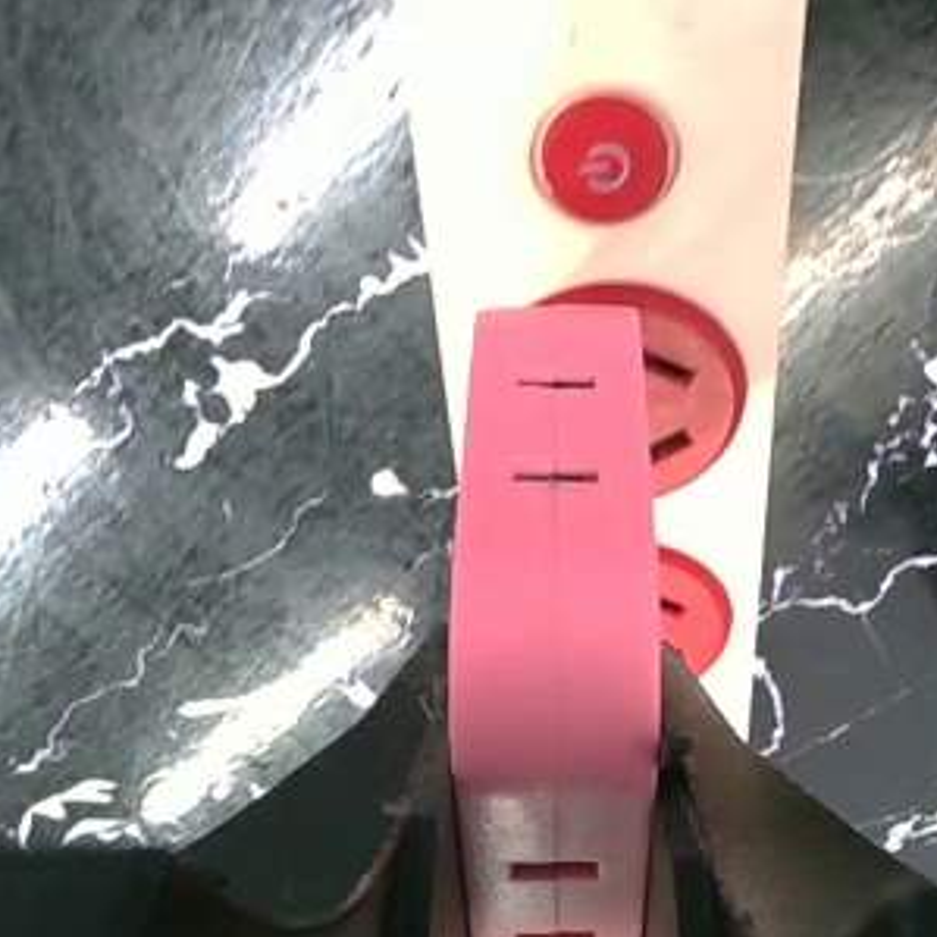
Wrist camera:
What width must the gripper clear to close on the red power button? Answer: 0.6 in
How far back from the lens is the red power button? Answer: 5.6 in
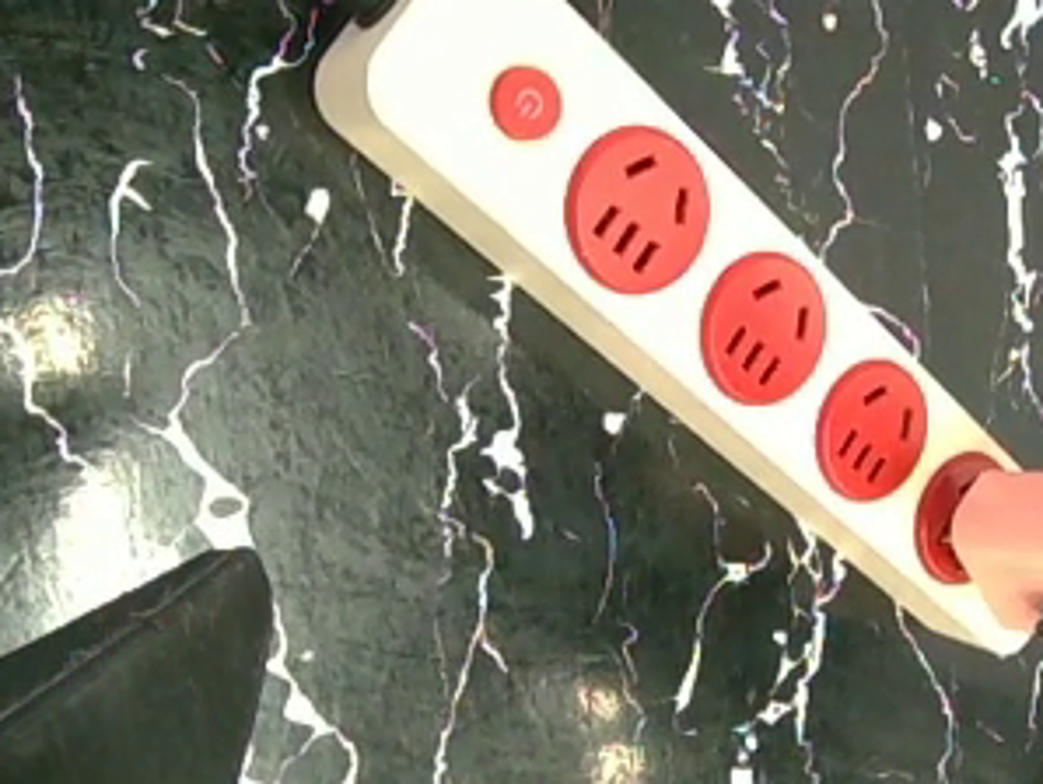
What width must the gripper clear to close on the white power strip @ (484, 92)? Answer: 2.0 in
How far back from the lens is the white power strip @ (484, 92)? Answer: 10.8 in
